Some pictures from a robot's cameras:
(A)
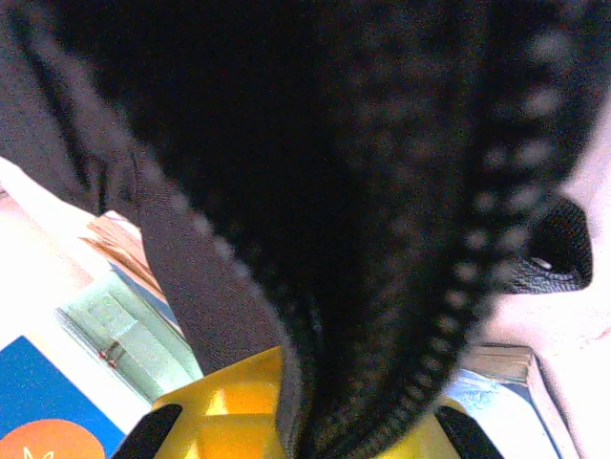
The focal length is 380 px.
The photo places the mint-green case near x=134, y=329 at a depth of 18.5 in.
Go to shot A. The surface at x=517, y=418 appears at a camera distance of 6.0 in.
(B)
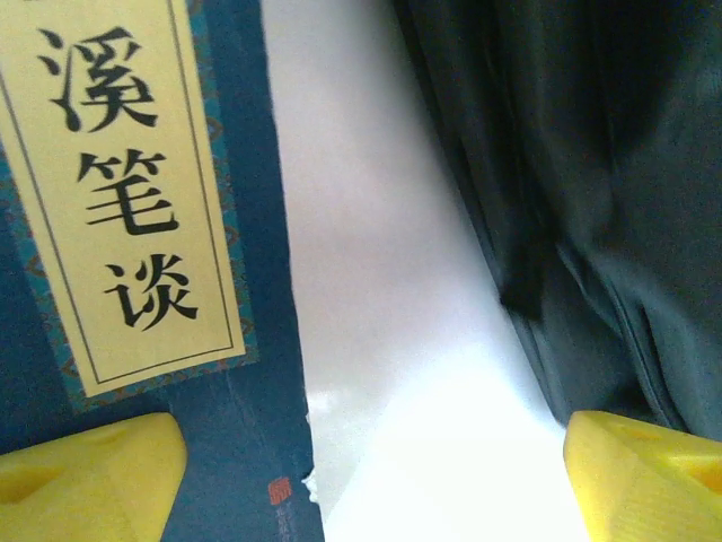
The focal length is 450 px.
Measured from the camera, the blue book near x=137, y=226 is 3.3 in away.
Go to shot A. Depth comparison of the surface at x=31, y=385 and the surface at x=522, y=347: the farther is the surface at x=31, y=385.
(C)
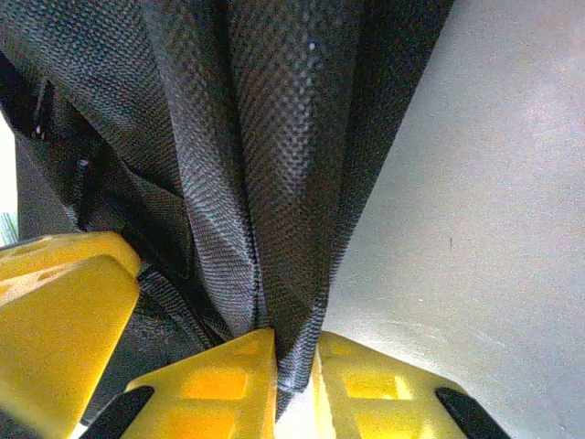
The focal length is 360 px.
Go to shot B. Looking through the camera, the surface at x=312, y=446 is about 4.9 in away.
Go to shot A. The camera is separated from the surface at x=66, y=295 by 25.4 in.
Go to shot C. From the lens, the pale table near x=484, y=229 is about 2.9 in away.
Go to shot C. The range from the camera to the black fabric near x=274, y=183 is 2.9 in.
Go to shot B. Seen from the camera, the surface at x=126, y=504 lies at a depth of 3.1 in.
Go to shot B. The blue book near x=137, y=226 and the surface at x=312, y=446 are 3.0 in apart.
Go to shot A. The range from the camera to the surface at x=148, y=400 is 17.9 in.
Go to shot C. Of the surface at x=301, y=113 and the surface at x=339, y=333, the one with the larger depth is the surface at x=339, y=333.
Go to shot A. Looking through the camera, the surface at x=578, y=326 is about 5.1 in away.
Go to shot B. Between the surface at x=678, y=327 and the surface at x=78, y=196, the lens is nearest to the surface at x=78, y=196.
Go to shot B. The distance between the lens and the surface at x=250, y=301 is 3.9 in.
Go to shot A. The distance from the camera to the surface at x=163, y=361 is 18.5 in.
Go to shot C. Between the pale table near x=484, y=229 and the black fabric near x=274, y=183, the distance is 1.8 in.
